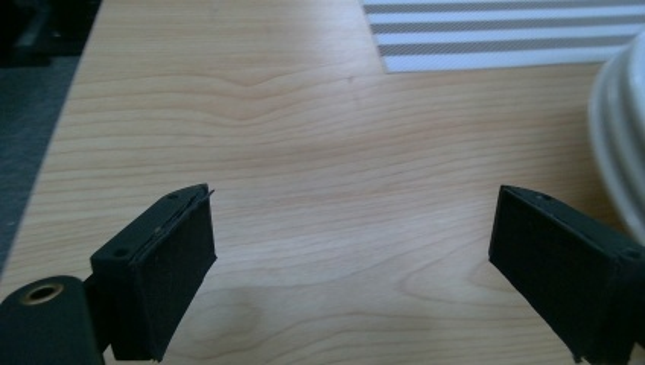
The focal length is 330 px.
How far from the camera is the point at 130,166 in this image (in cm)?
14.7

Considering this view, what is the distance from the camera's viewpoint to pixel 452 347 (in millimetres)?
115

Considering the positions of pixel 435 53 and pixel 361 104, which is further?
pixel 435 53

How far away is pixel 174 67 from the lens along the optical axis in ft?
0.596

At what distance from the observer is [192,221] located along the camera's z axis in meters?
0.080

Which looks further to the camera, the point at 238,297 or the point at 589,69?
the point at 589,69

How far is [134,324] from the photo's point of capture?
2.48 inches

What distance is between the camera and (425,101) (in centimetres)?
17.9

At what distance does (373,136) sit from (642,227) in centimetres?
10.3

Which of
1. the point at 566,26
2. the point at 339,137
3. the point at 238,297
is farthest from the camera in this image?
the point at 566,26

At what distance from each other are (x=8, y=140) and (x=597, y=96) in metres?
1.197

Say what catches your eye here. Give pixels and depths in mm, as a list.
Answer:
- plate (619, 145): 111 mm

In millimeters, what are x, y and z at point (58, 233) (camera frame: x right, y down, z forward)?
(-105, 20, 130)

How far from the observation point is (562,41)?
0.218m

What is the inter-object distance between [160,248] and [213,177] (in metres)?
0.083

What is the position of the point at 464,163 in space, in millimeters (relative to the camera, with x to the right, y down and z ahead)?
(68, -9, 158)

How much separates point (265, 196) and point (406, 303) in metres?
0.071

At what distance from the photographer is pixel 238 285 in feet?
0.404
